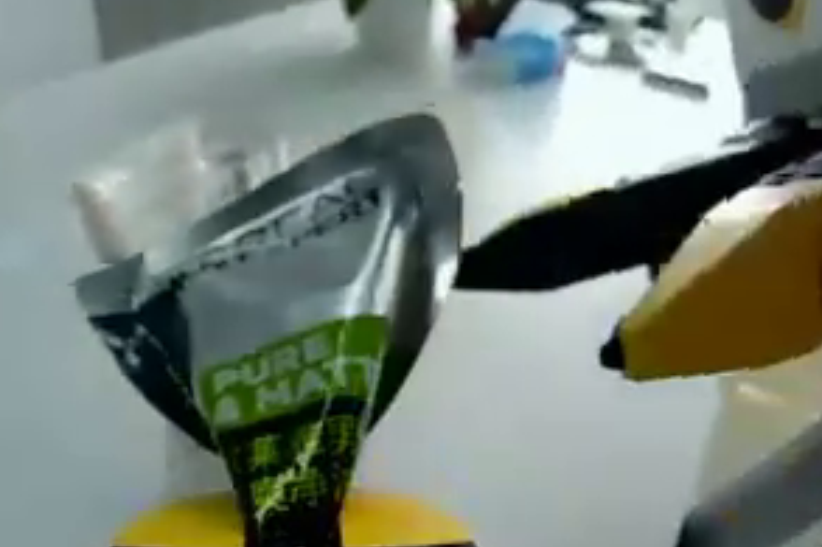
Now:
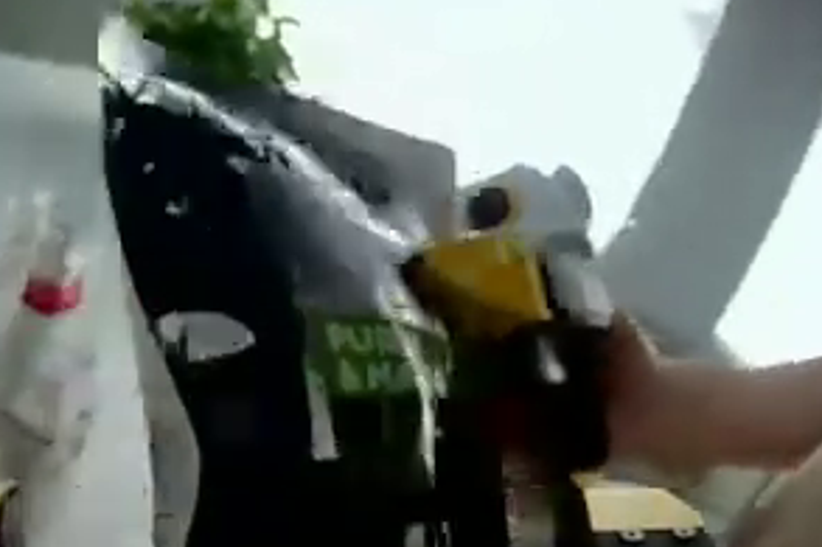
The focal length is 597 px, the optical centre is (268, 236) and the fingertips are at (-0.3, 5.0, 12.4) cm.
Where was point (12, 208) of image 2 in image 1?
[155, 164]
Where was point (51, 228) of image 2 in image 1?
[213, 165]
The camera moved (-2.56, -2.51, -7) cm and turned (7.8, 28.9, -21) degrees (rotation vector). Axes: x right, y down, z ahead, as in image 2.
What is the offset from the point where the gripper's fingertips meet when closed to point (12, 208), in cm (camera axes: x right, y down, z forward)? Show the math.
Same point in image 1: (155, 164)
Lens distortion: large, but it has little effect on this depth
Corrected for the turn = (155, 164) rotated by (-7.8, -28.9, 21) degrees = (-183, 129)
Parallax in x = -183 - 12 = -195 px
Pixels from centre = -183 - 268 = -451 px
Depth = (focal length * move right - pixels from centre * move ahead) / parallax = (597 * (-2.56) - (-451) * (-7)) / (-195) = (-1528.32 - 3157) / (-195) = -4685.32 / (-195) = 24.0 cm
Right of the camera ≈ -11.1 cm
Down from the camera ≈ -1.2 cm
From the fingertips = (right, down, depth) - fingertips = (-11.1, -1.2, 24.0) - (-0.3, 5.0, 12.4) = (-10.8, -6.2, 11.6) cm
Between the fingers? no
